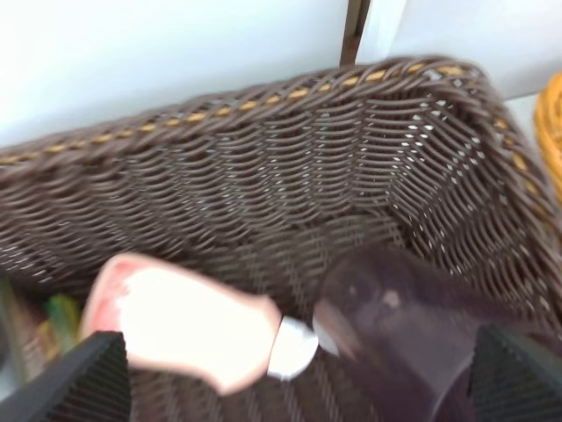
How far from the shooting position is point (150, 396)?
29.1 centimetres

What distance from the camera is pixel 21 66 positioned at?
0.909 feet

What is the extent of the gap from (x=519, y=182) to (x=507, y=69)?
0.161m

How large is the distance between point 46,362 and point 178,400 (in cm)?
7.6

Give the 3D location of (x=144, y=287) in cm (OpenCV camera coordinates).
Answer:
(-7.0, 3.6, 26.3)

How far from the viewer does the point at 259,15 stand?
28.2 cm

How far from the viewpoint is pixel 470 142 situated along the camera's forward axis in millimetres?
249

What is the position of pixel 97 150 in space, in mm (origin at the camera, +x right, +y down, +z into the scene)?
(-81, -27, 233)

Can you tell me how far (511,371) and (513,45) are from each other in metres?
0.295

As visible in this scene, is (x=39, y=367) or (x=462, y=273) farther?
(x=462, y=273)

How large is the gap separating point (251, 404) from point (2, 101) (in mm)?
214

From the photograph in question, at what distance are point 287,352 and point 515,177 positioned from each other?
0.136 meters

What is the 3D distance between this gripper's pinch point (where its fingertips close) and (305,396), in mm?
182

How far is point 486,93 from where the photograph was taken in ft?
0.771

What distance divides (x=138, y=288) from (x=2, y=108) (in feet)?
0.432

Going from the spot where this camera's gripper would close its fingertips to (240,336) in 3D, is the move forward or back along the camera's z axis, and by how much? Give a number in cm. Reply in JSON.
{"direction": "forward", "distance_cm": 13.5}

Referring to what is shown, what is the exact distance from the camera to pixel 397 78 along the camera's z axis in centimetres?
23.4

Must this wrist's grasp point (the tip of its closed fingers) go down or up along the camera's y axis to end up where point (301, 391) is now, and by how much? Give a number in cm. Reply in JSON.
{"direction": "down", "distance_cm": 6.7}

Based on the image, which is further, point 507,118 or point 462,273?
point 462,273

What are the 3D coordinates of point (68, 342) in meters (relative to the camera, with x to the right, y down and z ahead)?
(-0.107, 0.064, 0.266)

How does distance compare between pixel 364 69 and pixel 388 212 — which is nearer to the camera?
pixel 364 69

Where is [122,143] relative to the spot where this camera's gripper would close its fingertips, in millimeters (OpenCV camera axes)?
(-74, -60, 107)

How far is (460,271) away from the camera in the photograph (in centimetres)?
28.7

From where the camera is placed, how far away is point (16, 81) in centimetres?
28.5

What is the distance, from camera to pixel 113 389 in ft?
0.360
